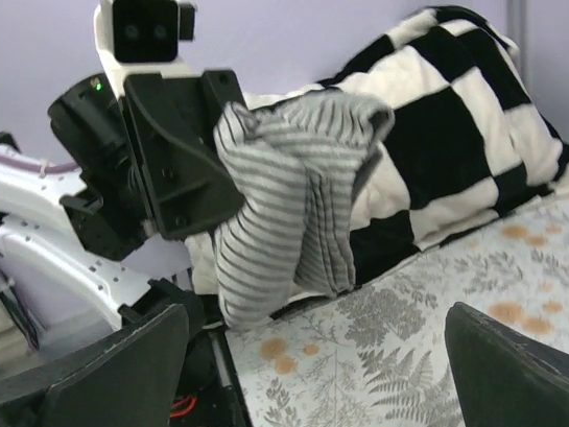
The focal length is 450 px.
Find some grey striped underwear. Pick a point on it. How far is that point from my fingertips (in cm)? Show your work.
Where the fingertips would meet: at (314, 311), depth ≈ 14.9 cm
Grey striped underwear: at (294, 145), depth ≈ 21.6 cm
Ahead = object depth - fingertip depth = 21.6 - 14.9 = 6.7 cm
Right of the fingertips ≈ -1.0 cm
Down from the fingertips ≈ -7.1 cm
Total distance = √(ahead² + right² + down²) = √(6.7² + (-1.0)² + (-7.1)²) = 9.8 cm
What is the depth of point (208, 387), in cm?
56.8
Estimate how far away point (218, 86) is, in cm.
28.7
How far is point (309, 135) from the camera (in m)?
0.214
